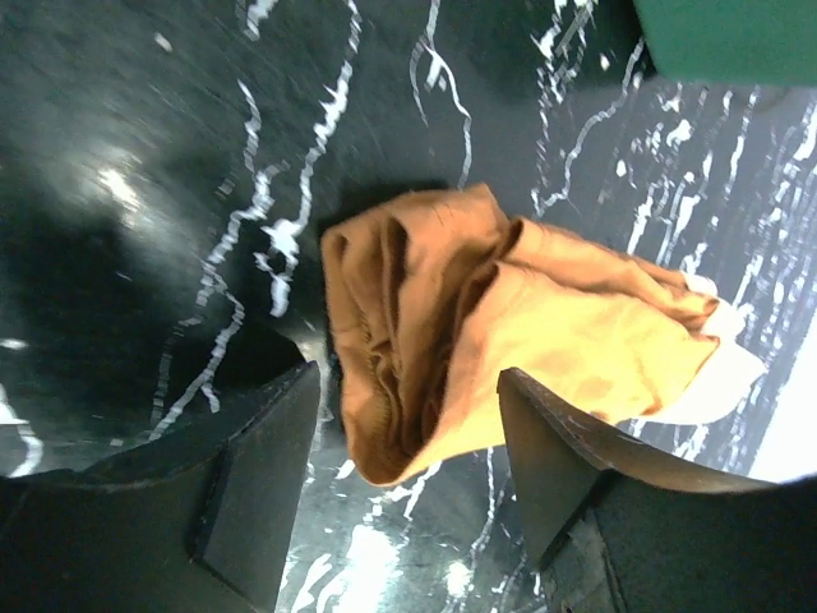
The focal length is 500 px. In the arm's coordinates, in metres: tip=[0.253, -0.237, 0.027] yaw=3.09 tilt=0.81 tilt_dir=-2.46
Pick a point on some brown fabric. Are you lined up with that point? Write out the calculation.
Brown fabric: pixel (449, 294)
Where the gripper would land if lowered vertically: (395, 370)
Gap right in the picture ≈ 0.014 m
Gap up in the picture ≈ 0.025 m
Picture right, in the arm's axes = (cos(yaw), sin(yaw)) = (cos(3.09), sin(3.09)) = (-0.999, 0.052)
Picture up, in the arm's axes = (-sin(yaw), cos(yaw)) = (-0.052, -0.999)
Move = gap right · picture right + gap up · picture up = 0.014 · (-0.999, 0.052) + 0.025 · (-0.052, -0.999) = (-0.015, -0.024) m
New position = tip + move = (0.253, -0.237) + (-0.015, -0.024) = (0.238, -0.261) m
Length of the move = √((-0.015)² + (-0.024)²) = 0.028 m
Lined up (within 0.02 m)? 0.028 ≥ 0.02, so no
